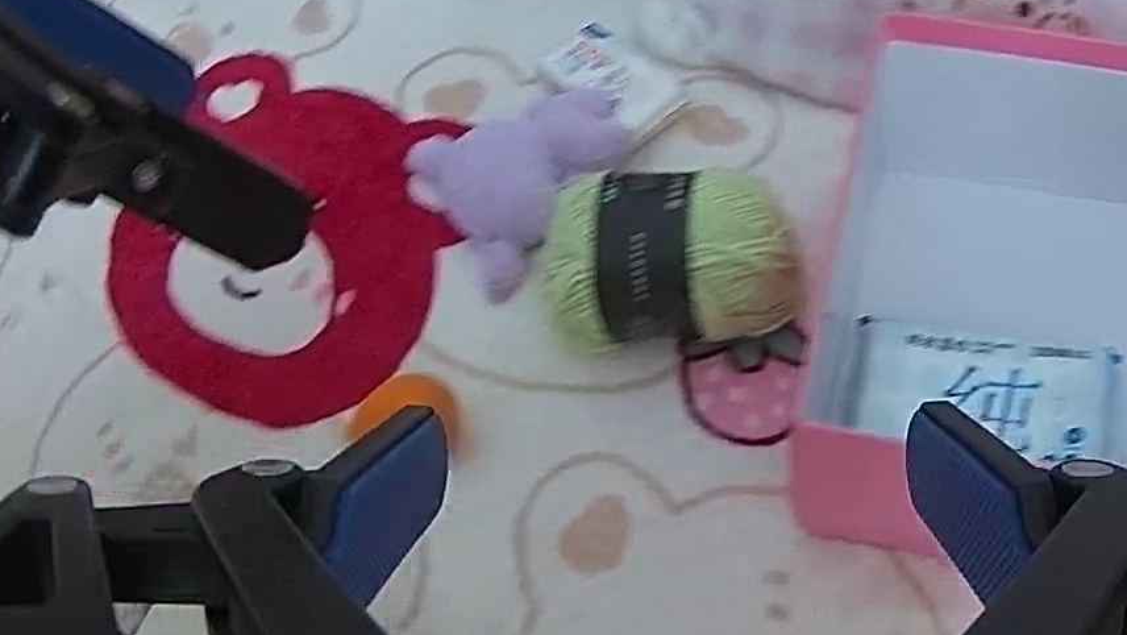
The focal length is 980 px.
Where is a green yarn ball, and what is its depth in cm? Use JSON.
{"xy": [739, 237], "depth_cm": 41.1}
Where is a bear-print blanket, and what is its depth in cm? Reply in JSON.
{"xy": [615, 542], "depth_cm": 39.4}
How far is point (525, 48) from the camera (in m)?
0.58
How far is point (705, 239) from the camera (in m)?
0.41
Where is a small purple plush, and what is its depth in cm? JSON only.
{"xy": [498, 178], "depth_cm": 48.9}
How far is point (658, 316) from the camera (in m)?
0.42
